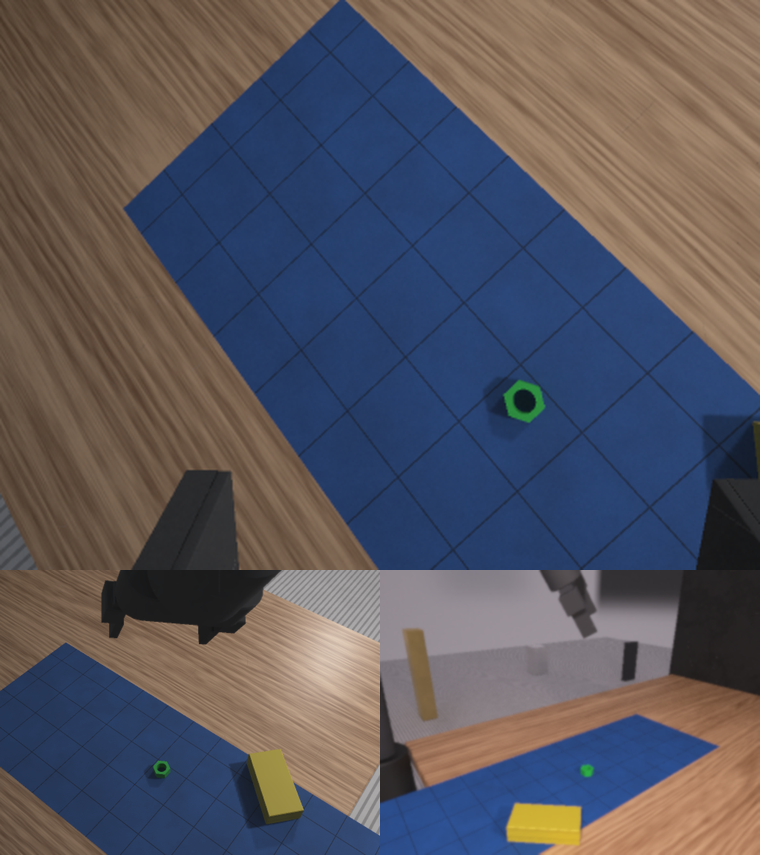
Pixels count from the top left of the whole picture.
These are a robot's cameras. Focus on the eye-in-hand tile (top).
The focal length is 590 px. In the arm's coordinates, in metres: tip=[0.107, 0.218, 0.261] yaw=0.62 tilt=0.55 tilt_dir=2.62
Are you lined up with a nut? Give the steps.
Nut: at (515, 410)
Where the gripper would land: (534, 406)
Offset right in the picture ~ -0.010 m
Offset up in the picture ~ -0.002 m
Picture right, in the arm's axes = (cos(yaw), sin(yaw)) = (cos(0.62), sin(0.62)) = (0.814, 0.581)
Picture up, in the arm's axes = (-sin(yaw), cos(yaw)) = (-0.581, 0.814)
Move = offset right * picture right + offset up * picture up = -0.010 * (0.814, 0.581) + (-0.002) * (-0.581, 0.814) = (-0.007, -0.007) m
New position = tip + move = (0.107, 0.218) + (-0.007, -0.007) = (0.100, 0.211) m
Length of the move = sqrt((-0.007)**2 + (-0.007)**2) = 0.010 m
Lined up (within 0.02 m)? 0.010 < 0.02, so yes
